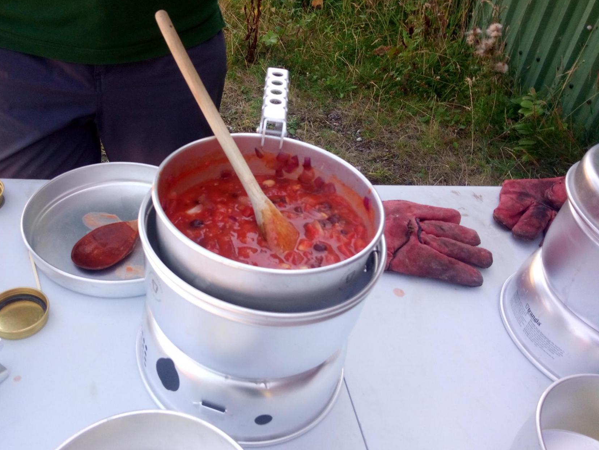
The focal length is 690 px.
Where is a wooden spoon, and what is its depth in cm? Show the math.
Location: (259, 199)
Opposite edges: (157, 12), (287, 249)
Span in the image = sqrt((287 - 157)^2 + (249 - 12)^2) = 270 px
Physical span ≈ 26.4 cm
Distance = focal length * physical span / span in the image = 690 * 26.4 / 270 = 67.5 cm
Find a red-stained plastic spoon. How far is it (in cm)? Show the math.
Location: (105, 245)
Opposite edges: (73, 262), (136, 229)
Span in the image = sqrt((136 - 73)^2 + (262 - 229)^2) = 71 px
Physical span ≈ 8.6 cm
Distance = focal length * physical span / span in the image = 690 * 8.6 / 71 = 83.6 cm
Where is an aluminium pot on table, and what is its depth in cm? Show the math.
Location: (245, 274)
Opposite edges: (152, 198), (366, 259)
Span in the image = sqrt((366 - 152)^2 + (259 - 198)^2) = 223 px
Physical span ≈ 19.2 cm
Distance = focal length * physical span / span in the image = 690 * 19.2 / 223 = 59.4 cm
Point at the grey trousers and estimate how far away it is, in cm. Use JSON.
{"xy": [82, 109], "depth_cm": 101.5}
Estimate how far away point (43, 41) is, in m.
0.939
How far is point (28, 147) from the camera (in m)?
1.038
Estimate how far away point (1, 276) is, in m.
0.819
